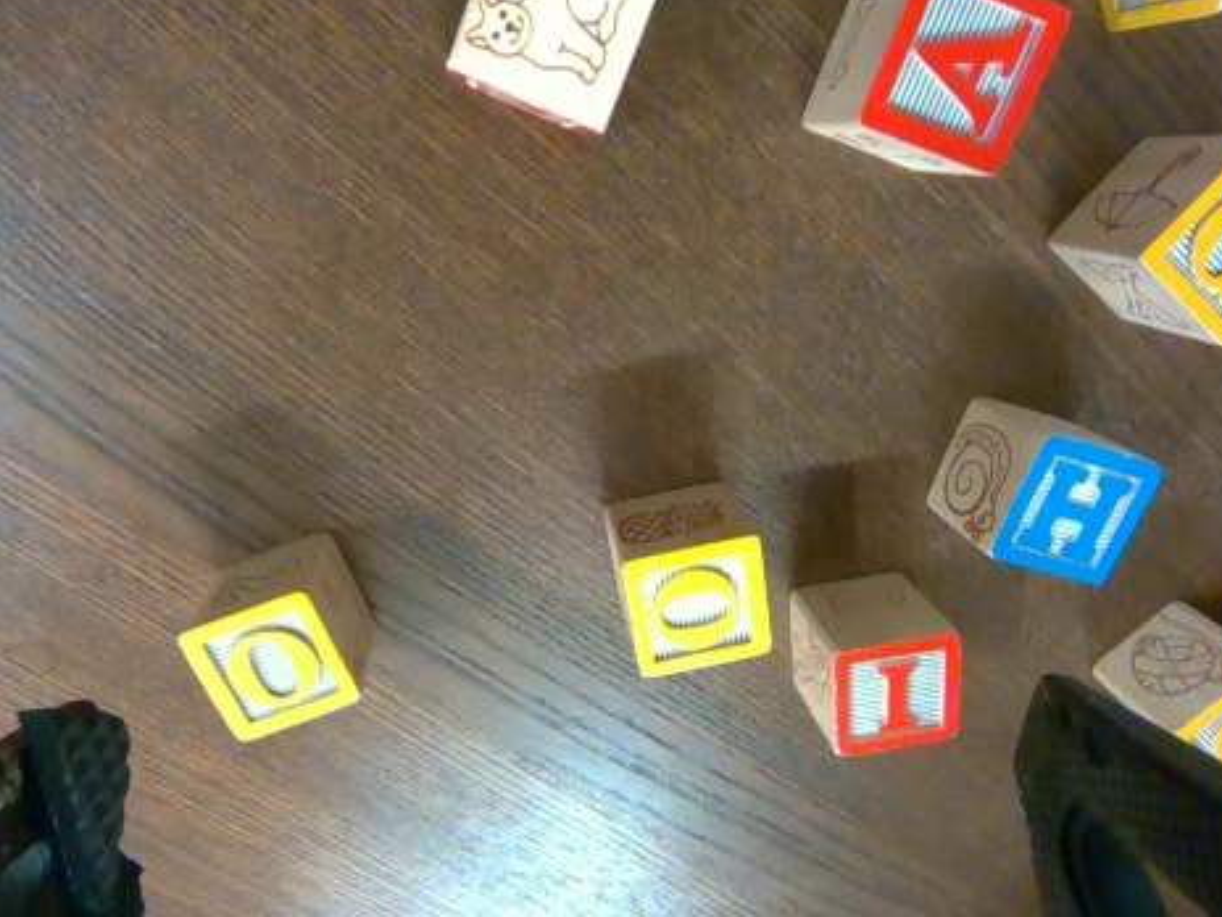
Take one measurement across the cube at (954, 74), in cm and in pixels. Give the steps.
True span ≈ 4.1 cm
Opposite edges: (837, 27), (1030, 105)
Span in pixels = √((1030 − 837)² + (105 − 27)²) = 208 px
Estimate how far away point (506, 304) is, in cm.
19.7
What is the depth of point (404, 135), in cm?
18.4
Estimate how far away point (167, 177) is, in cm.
18.2
